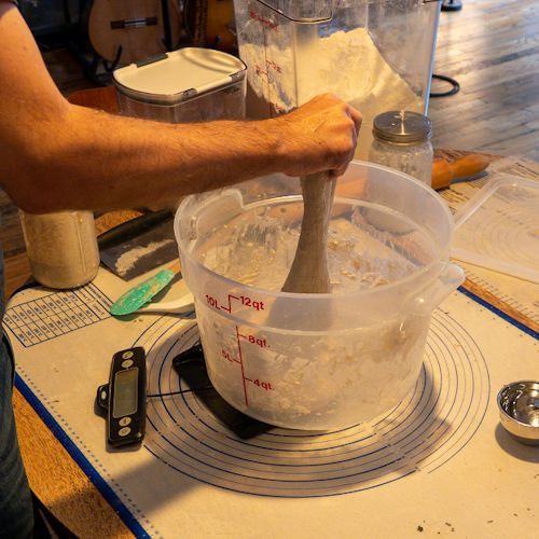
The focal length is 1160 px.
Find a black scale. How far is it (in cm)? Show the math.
Location: (135, 396)
Edge pixels: (98, 391), (271, 426)
Apparent size = √((271 − 98)² + (426 − 391)²) = 177 px
Physical size ≈ 20.4 cm
Depth = focal length × physical size / apparent size = 1160 × 20.4 / 177 = 133.7 cm
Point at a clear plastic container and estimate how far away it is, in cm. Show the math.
Location: (317, 330)
Edge pixels: (201, 332), (446, 254)
Apparent size = √((446 − 201)² + (332 − 254)²) = 257 px
Physical size ≈ 28.6 cm
Depth = focal length × physical size / apparent size = 1160 × 28.6 / 257 = 129.1 cm
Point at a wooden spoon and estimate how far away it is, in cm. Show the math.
Location: (313, 237)
Edge pixels: (306, 292), (320, 173)
Apparent size = √((320 − 306)² + (292 − 173)²) = 120 px
Physical size ≈ 13.7 cm
Depth = focal length × physical size / apparent size = 1160 × 13.7 / 120 = 132.4 cm
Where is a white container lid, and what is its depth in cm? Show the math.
Location: (179, 75)
Edge pixels: (115, 84), (245, 65)
Apparent size = √((245 − 115)² + (84 − 65)²) = 131 px
Physical size ≈ 20.5 cm
Depth = focal length × physical size / apparent size = 1160 × 20.5 / 131 = 181.5 cm
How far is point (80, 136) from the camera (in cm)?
106.3
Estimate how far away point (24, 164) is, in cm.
105.2
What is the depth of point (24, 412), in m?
1.357
